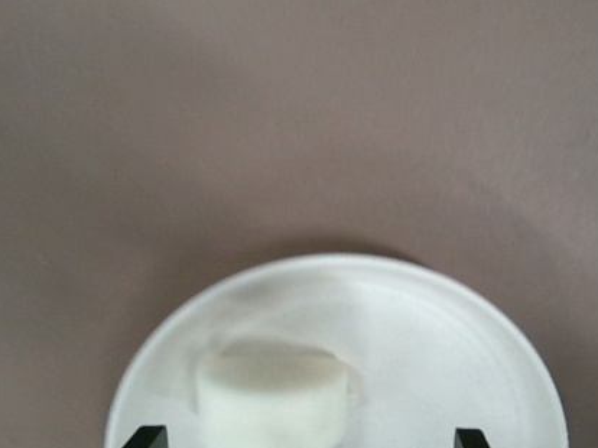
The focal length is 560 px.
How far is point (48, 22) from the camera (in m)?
0.214
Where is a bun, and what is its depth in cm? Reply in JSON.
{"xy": [275, 401], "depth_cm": 23.0}
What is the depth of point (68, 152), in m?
0.226
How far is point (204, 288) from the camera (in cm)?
24.2
